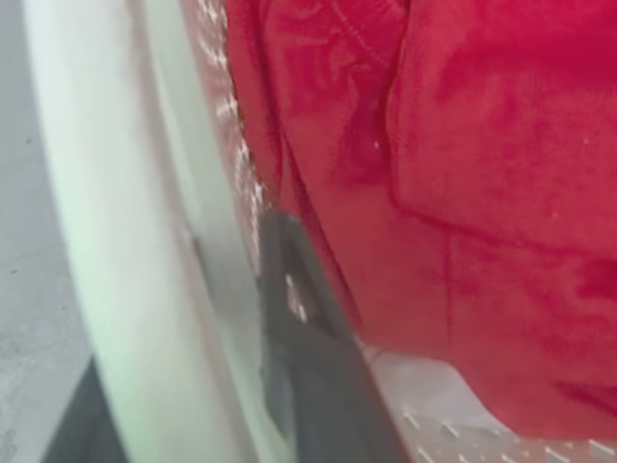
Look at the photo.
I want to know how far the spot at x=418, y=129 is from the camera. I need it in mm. About 194 mm
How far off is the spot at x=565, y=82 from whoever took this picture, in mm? About 192 mm
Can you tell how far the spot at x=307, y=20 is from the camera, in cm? About 20.7 cm
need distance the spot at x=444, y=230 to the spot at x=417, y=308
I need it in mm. About 24 mm
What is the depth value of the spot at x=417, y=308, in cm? About 20.9 cm
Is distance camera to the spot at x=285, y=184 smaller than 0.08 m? Nope
